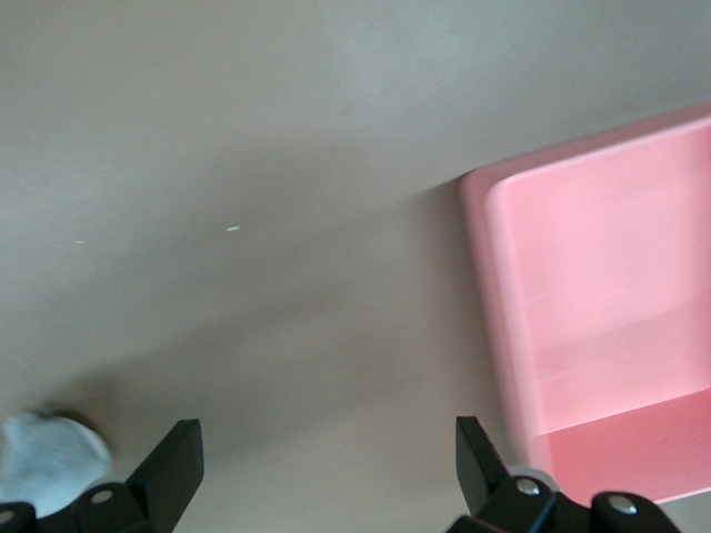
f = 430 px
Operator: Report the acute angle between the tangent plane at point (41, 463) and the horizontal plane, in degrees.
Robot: 29
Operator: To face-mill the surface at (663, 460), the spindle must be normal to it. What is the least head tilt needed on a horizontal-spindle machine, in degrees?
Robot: 2
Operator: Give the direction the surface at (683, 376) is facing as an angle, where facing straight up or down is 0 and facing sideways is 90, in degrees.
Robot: 1
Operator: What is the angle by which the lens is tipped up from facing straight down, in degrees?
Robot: 19
